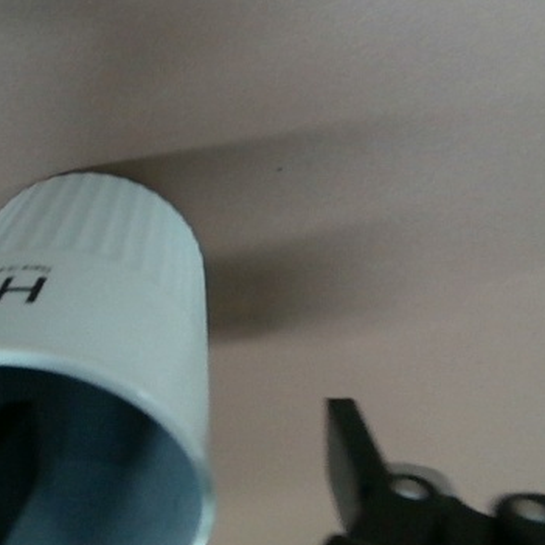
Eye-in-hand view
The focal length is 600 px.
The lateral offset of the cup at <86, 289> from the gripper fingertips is 0.020 m to the left.
